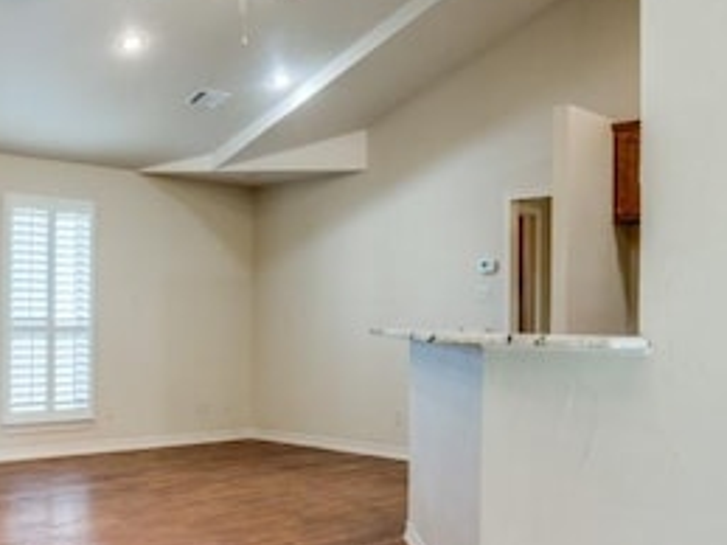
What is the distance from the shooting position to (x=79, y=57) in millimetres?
5890

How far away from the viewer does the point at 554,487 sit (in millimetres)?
3142

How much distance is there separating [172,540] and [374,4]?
3.65m

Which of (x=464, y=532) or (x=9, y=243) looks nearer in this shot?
(x=464, y=532)

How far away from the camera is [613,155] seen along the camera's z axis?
4.02 m

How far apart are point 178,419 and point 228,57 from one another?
11.8ft

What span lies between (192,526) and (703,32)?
3444 mm

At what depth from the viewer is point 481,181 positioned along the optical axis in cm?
737

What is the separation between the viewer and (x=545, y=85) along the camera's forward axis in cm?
704

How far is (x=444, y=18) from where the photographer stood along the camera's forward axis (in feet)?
21.6

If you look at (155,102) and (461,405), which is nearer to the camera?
(461,405)

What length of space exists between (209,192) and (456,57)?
2707 millimetres

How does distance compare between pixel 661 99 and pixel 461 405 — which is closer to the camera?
pixel 661 99

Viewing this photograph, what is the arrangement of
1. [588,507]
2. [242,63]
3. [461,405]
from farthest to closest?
1. [242,63]
2. [461,405]
3. [588,507]

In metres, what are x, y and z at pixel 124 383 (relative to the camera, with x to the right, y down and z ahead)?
(-2.14, 0.99, 8.02)

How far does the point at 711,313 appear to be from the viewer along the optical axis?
2.92 m

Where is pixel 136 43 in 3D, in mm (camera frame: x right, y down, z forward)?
(-1468, -1466, 5904)

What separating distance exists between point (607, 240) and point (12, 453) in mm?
5254

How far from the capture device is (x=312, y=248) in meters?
8.64

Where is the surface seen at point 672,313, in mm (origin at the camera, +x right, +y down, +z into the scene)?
(884, 134, 2978)

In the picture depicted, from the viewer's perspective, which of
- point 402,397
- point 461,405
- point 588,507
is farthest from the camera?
point 402,397

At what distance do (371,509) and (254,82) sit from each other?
323 centimetres

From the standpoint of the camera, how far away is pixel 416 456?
480 cm
